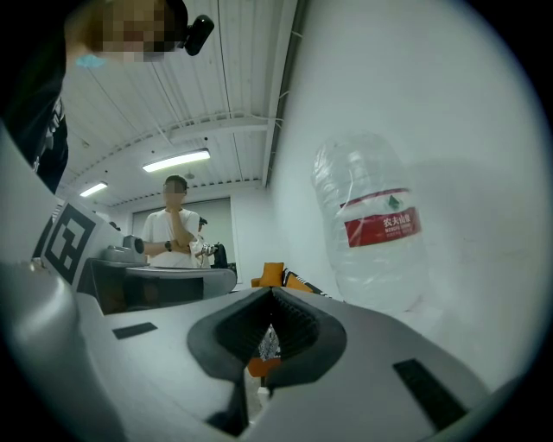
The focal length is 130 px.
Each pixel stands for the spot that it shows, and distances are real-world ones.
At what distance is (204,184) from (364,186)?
3.529m

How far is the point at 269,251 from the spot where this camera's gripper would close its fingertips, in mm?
2919

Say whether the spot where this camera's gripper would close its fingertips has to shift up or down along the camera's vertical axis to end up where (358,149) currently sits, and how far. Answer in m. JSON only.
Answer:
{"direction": "up", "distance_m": 0.237}

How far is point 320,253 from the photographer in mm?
1014

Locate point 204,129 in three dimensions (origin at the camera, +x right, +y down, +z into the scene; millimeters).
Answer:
(-951, -1245, 1394)

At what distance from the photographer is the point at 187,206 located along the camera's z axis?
3.158 m

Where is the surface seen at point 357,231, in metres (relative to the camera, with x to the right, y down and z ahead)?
(0.182, 0.022, 0.262)

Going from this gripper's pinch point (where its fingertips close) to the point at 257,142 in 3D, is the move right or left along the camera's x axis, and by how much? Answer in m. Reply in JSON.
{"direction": "left", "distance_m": 0.293}

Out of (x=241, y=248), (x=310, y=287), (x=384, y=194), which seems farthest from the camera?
(x=241, y=248)

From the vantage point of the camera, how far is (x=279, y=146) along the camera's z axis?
184.6 cm

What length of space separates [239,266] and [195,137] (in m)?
2.644

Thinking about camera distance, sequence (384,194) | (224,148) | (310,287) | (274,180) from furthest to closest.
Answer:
1. (274,180)
2. (224,148)
3. (310,287)
4. (384,194)

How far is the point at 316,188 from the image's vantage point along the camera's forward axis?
1.289 ft

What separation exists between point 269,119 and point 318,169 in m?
1.546

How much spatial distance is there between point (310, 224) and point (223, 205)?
2.701 meters

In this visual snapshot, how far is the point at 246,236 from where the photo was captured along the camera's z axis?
3019 mm

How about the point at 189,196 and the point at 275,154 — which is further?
the point at 189,196

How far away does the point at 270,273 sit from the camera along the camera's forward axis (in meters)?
2.157

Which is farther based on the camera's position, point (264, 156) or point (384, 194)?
point (264, 156)

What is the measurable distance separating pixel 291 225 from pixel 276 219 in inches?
36.35

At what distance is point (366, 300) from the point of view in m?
0.254

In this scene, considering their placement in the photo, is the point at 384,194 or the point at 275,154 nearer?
the point at 384,194

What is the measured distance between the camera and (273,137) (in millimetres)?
1857

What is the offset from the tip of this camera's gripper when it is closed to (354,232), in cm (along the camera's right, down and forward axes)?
(18.5, -2.9, 16.1)

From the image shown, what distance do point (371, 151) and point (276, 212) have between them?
7.318 feet

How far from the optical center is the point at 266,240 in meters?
2.997

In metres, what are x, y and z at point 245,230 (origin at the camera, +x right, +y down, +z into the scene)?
(-0.707, 0.209, 3.038)
